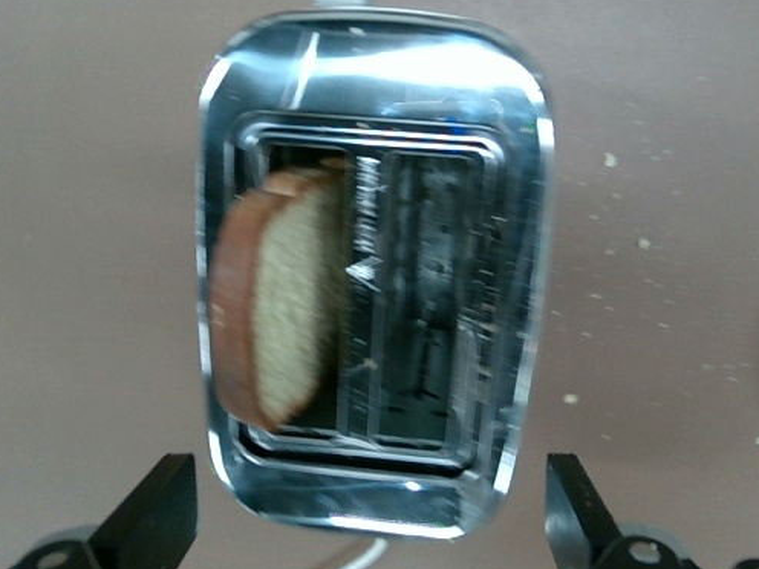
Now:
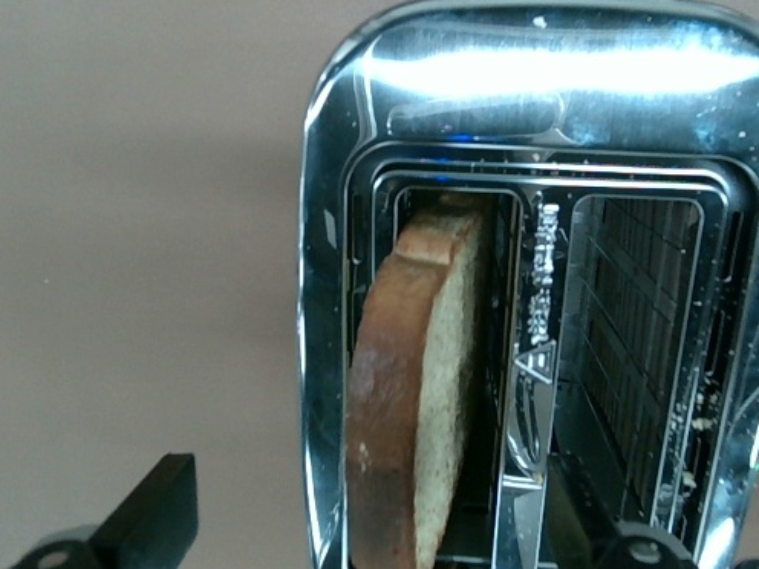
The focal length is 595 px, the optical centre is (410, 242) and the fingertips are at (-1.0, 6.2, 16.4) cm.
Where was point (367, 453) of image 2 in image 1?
[219, 311]
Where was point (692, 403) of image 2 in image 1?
[476, 307]
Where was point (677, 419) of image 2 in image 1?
[465, 319]
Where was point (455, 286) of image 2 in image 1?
[303, 214]
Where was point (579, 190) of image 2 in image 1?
[389, 149]
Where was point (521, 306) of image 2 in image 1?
[351, 231]
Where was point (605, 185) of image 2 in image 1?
[408, 146]
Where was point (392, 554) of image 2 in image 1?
[235, 384]
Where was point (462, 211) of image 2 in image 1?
[317, 166]
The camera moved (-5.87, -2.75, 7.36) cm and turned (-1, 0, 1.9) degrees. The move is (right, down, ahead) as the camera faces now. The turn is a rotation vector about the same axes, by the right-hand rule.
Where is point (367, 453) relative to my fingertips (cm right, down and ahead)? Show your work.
Match in image 1: (219, 311)
Lens distortion: small
Corrected for the turn = (219, 311) rotated by (1, 0, -1.9) degrees = (222, 307)
Shift in y = 307 - 453 = -146 px
Pixels from centre = 307 - 242 = 65 px
Depth = (focal length · move down - pixels from centre · move ahead) / shift = (595 · (-2.75) - 65 · 7.36) / (-146) = (-1636.25 - 478.4) / (-146) = -2114.65 / (-146) = 14.5 cm
Right of the camera = (x - centre x) · depth / focal length = (367 - 410) · 14.5 / 595 = -1.0 cm
Down from the camera = (y - centre y) · depth / focal length = (453 - 242) · 14.5 / 595 = 5.1 cm
From the fingertips = (right, down, depth) - fingertips = (-1.0, 5.1, 14.5) - (-1.0, 6.2, 16.4) = (0.0, -1.1, -1.9) cm
If I closed now, would that point be between the fingertips? maybe
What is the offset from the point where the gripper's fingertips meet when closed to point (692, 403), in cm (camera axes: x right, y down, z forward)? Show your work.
Match in image 1: (476, 307)
Lens distortion: small
Corrected for the turn = (476, 307) rotated by (1, 0, -1.9) degrees = (478, 294)
Shift in x = 478 - 692 = -214 px
Pixels from centre = 478 - 410 = 68 px
Depth = (focal length · move right - pixels from centre · move ahead) / shift = (595 · (-5.87) - 68 · 7.36) / (-214) = (-3492.65 - 500.48) / (-214) = -3993.13 / (-214) = 18.7 cm
Right of the camera = (x - centre x) · depth / focal length = (692 - 410) · 18.7 / 595 = 8.9 cm
Down from the camera = (y - centre y) · depth / focal length = (403 - 242) · 18.7 / 595 = 5.1 cm
From the fingertips = (right, down, depth) - fingertips = (8.9, 5.1, 18.7) - (-1.0, 6.2, 16.4) = (9.9, -1.1, 2.3) cm
If I closed now, would that point be between the fingertips? no
